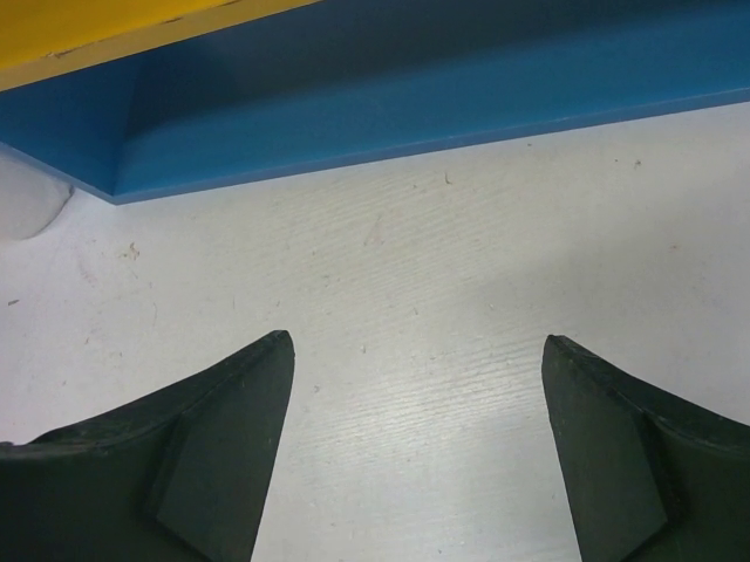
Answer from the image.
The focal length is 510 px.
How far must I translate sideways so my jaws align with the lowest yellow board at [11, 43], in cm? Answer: Left by 21.4 cm
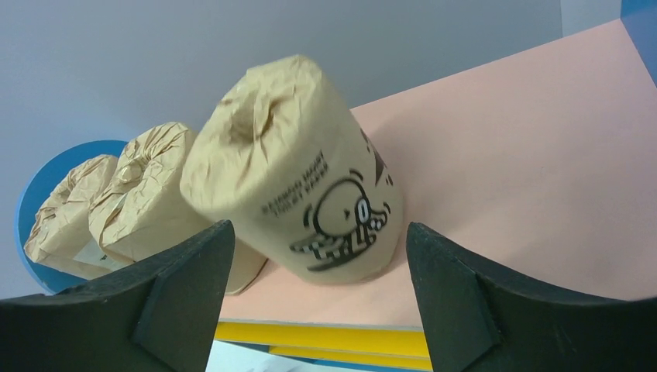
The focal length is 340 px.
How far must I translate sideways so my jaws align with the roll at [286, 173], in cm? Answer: Left by 1.6 cm
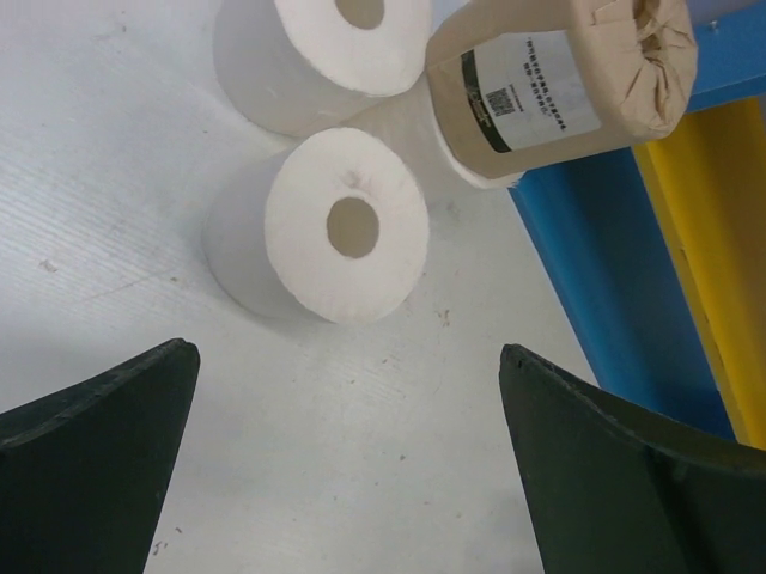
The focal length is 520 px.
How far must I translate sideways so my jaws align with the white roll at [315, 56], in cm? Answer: Left by 2.3 cm
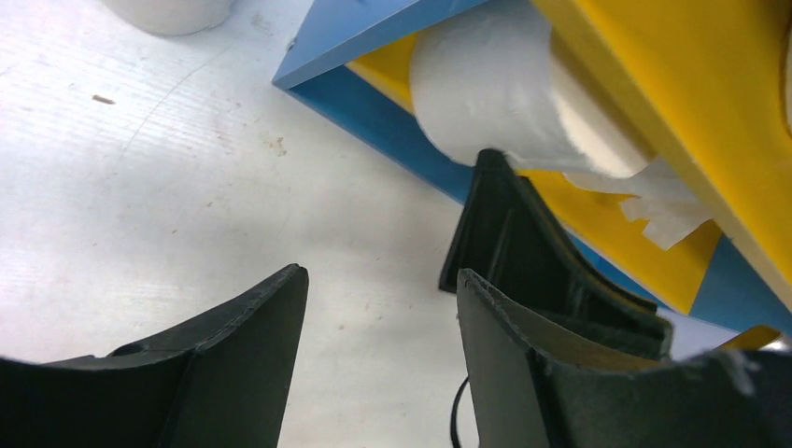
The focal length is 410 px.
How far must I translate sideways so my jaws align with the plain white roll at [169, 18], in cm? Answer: Left by 15.8 cm
